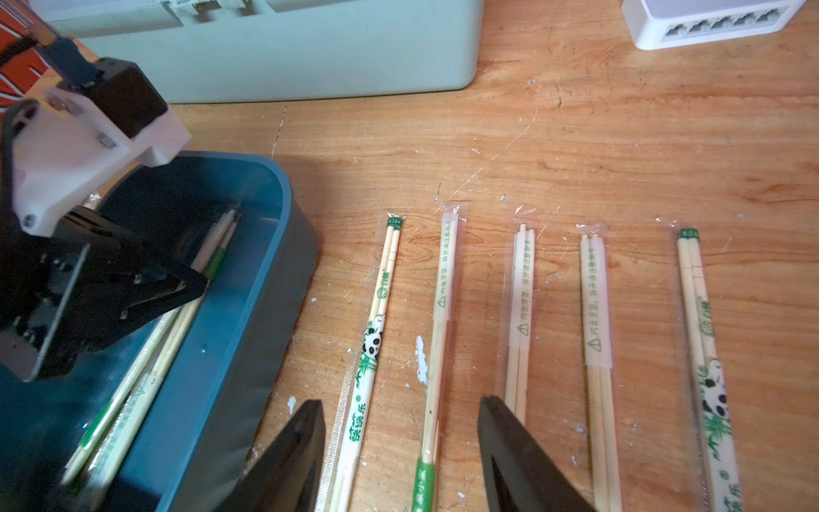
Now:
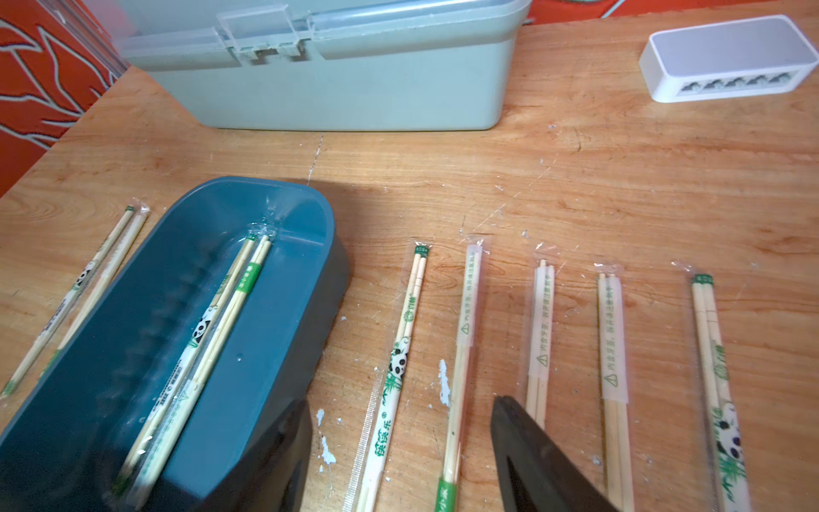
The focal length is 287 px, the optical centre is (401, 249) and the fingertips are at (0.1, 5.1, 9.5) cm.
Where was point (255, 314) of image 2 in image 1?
[219, 302]
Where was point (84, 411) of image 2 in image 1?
[37, 417]
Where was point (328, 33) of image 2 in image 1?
out of view
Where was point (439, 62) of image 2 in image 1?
[402, 11]
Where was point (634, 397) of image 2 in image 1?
[618, 361]
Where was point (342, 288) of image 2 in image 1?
[310, 268]
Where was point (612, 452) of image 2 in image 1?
[596, 419]
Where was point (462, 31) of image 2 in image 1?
out of view
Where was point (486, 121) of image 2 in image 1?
[459, 79]
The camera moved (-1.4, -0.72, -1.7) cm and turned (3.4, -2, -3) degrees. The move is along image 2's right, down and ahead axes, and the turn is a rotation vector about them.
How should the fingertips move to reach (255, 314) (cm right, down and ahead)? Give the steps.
In image 1: (219, 302)
Lens distortion: small
Without the rotation = (219, 302) rotated by (-3.4, 2, 3) degrees = (228, 309)
Shift in x = 228 - 255 = -27 px
Pixels from centre = 228 - 401 = -173 px
Depth = (focal length * move right - pixels from centre * move ahead) / shift = (287 * (-1.4) - (-173) * (-1.7)) / (-27) = (-401.8 - 294.1) / (-27) = -695.9 / (-27) = 25.8 cm
Right of the camera ~ -13.1 cm
Down from the camera ~ 5.5 cm
From the fingertips = (right, down, depth) - fingertips = (-13.1, 5.5, 25.8) - (0.1, 5.1, 9.5) = (-13.2, 0.4, 16.3) cm
If I closed now, would that point be between the fingertips? no
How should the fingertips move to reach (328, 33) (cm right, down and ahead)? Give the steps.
In image 1: out of view, so can't triangulate
Depth ~ 23.3 cm
Right of the camera ~ -5.9 cm
Down from the camera ~ -16.4 cm
From the fingertips = (right, down, depth) - fingertips = (-5.9, -16.4, 23.3) - (0.1, 5.1, 9.5) = (-6.0, -21.5, 13.8) cm
If I closed now, would that point be between the fingertips? no
